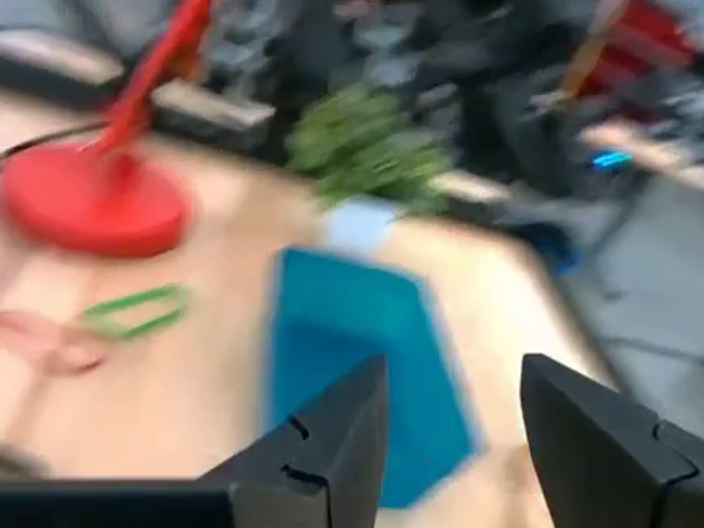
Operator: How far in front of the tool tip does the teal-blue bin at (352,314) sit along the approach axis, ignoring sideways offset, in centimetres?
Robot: Roughly 31.7 centimetres.
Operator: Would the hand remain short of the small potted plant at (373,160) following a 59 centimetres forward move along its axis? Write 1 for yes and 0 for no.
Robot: 0
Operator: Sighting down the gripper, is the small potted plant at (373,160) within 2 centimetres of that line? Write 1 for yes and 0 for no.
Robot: 0
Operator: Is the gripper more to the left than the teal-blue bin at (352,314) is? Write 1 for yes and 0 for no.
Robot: 0
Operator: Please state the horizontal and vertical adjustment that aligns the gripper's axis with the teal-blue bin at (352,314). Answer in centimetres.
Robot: 5.5 centimetres to the left / 12.5 centimetres down.
